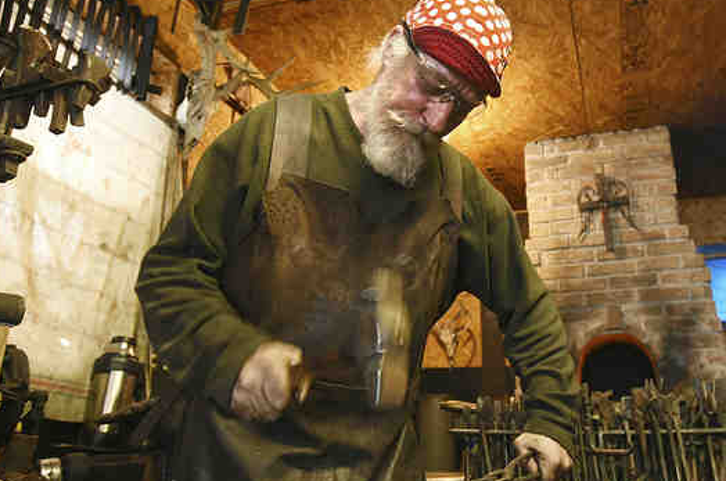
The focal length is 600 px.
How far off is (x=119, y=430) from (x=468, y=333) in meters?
4.63

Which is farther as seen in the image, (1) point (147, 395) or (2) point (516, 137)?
(2) point (516, 137)

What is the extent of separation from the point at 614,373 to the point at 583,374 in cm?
27

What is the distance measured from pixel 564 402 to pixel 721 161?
18.8 feet

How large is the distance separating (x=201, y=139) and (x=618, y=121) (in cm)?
363

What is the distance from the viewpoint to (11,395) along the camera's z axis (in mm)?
2403

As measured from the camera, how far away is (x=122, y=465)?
2.38 meters

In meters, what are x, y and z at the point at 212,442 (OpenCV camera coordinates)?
(-0.34, 0.46, 1.40)

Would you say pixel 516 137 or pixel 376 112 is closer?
pixel 376 112

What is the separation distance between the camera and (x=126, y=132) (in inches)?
156

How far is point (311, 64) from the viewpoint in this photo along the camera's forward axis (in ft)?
16.0

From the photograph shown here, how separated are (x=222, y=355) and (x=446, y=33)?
0.98 metres

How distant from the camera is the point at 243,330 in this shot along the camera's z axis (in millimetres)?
1298

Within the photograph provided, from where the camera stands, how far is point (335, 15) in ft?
14.1

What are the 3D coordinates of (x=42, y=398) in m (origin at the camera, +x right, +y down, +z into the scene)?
(-1.41, 0.70, 2.74)

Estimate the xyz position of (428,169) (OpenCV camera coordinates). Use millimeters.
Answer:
(194, -207, 1758)

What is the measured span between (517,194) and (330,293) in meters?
6.02

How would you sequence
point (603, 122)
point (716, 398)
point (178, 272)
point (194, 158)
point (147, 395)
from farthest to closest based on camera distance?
point (603, 122)
point (194, 158)
point (147, 395)
point (716, 398)
point (178, 272)

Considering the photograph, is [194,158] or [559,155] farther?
[559,155]

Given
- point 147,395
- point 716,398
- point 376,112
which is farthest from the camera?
point 147,395

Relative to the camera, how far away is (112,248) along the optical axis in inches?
151

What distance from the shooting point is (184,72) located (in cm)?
456

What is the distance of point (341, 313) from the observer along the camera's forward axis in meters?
1.47
